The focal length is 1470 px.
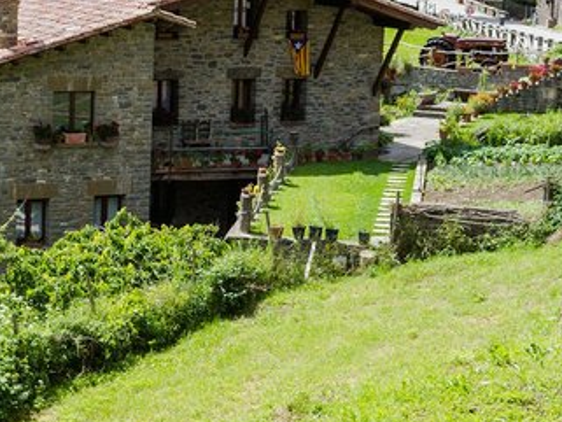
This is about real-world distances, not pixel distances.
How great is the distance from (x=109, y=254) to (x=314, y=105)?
13.7 metres

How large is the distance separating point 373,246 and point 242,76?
10.9 metres

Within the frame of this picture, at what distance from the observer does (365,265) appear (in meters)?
26.8

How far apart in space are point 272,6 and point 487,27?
91.9 ft

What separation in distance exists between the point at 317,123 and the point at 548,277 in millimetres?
15759

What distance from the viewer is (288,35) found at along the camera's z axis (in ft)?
122

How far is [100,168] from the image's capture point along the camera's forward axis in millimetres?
33479

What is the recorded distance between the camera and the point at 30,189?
107 ft

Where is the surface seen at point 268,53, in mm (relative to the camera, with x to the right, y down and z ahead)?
(-311, -3997, 37113)

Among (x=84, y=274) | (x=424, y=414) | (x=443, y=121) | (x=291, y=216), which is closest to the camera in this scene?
(x=424, y=414)

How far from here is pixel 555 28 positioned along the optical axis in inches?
2767

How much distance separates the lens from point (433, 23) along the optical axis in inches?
1496

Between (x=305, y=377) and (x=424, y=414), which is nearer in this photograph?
(x=424, y=414)

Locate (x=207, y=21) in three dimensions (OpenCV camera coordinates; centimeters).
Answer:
(-182, -468, 3622)

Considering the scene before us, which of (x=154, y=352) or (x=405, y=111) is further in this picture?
(x=405, y=111)

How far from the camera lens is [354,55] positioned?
126ft

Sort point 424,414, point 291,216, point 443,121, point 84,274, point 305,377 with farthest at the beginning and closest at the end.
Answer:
point 443,121 > point 291,216 > point 84,274 > point 305,377 > point 424,414

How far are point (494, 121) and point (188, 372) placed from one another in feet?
60.6

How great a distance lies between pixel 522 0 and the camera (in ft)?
259

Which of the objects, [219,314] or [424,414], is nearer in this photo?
[424,414]

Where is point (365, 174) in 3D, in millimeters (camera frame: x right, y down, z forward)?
(2016, -882, 35139)

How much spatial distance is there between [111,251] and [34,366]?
13.9 ft

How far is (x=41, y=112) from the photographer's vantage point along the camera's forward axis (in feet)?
107
